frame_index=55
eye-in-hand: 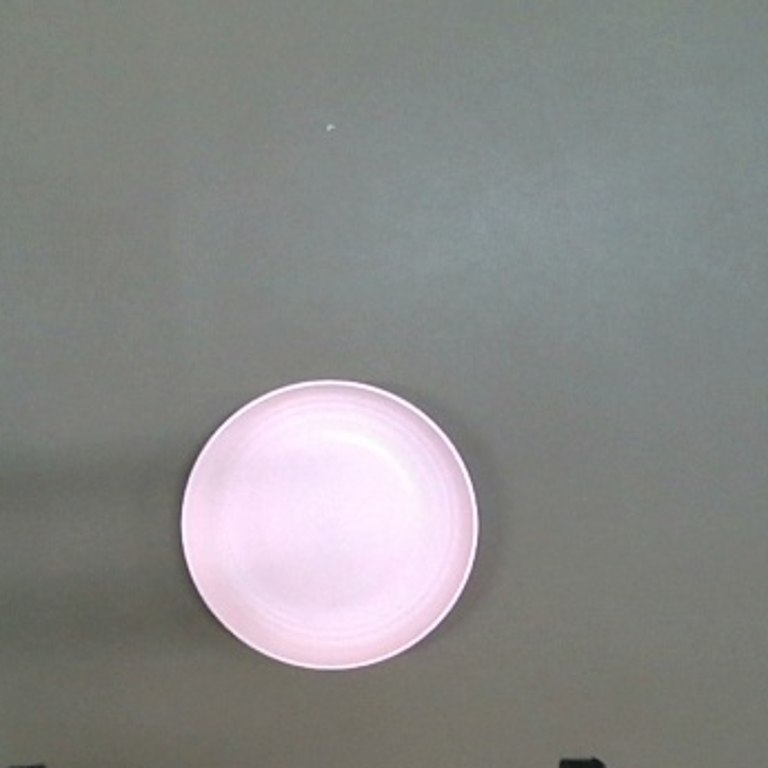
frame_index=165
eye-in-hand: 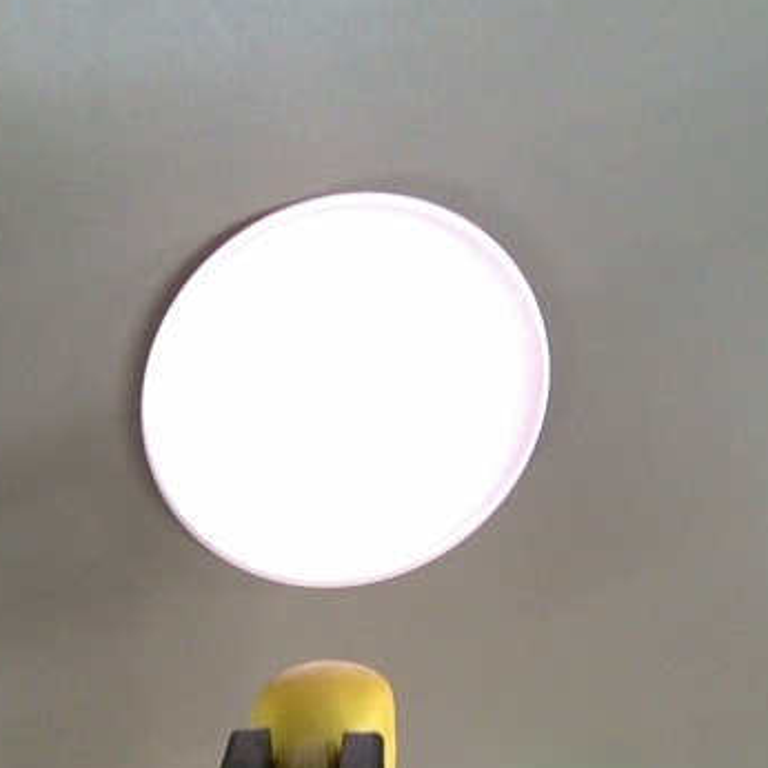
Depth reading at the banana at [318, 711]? 16.4 cm
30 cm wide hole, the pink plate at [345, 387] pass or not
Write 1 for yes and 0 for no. 1
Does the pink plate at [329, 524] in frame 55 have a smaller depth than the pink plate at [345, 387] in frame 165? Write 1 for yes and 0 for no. 0
